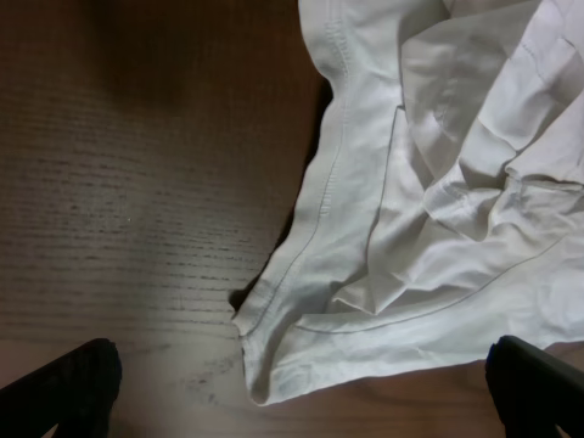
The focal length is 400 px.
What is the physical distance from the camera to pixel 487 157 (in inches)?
8.69

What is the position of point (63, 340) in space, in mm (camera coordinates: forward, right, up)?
(210, -120, -64)

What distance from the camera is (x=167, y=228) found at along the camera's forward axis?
0.201m

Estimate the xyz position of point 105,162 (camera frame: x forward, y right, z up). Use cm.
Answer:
(18.2, -8.5, 2.6)

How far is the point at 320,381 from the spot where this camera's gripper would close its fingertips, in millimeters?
175

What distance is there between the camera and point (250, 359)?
0.241 metres

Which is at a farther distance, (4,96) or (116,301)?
(116,301)

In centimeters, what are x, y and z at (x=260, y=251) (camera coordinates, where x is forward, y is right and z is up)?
(22.0, -1.7, -1.8)

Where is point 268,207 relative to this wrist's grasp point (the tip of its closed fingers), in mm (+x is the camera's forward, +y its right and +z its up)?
(116, -14, 40)

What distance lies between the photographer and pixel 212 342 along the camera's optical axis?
0.236m

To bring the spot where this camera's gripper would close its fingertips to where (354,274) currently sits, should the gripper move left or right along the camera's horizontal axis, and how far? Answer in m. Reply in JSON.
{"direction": "right", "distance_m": 0.036}

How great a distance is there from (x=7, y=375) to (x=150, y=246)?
0.103 meters

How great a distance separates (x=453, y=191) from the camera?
22.1cm

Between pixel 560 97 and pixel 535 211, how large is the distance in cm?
7.4

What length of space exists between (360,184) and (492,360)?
0.136 meters

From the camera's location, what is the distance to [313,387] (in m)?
0.254

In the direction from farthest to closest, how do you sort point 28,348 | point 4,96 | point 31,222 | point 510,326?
point 510,326, point 28,348, point 31,222, point 4,96

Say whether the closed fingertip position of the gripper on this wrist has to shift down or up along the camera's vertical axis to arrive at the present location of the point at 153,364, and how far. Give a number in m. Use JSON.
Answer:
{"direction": "down", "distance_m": 0.050}

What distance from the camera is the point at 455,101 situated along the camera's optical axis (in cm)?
18.8

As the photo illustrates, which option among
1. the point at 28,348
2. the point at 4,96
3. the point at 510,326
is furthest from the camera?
the point at 510,326

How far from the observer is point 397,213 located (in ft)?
0.756

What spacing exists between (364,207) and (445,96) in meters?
0.072

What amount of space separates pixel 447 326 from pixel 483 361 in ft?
0.227

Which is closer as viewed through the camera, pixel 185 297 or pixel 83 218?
pixel 83 218

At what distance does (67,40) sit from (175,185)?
0.240 feet

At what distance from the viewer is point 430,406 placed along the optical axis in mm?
321
